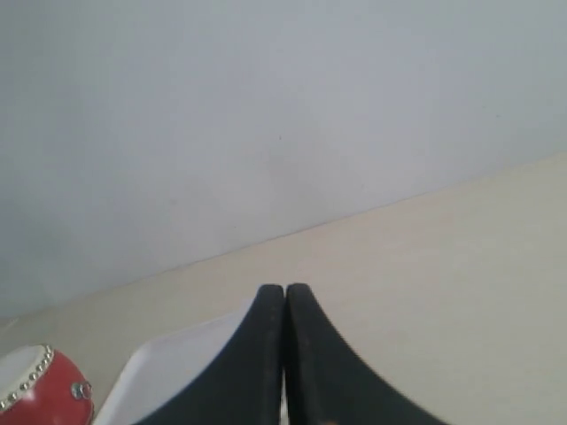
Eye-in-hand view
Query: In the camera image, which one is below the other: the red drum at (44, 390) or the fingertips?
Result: The red drum at (44, 390)
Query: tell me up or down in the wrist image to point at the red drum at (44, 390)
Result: down
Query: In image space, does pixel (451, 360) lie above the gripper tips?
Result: No
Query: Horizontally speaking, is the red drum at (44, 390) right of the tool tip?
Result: No
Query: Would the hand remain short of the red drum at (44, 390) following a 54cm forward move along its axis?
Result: No
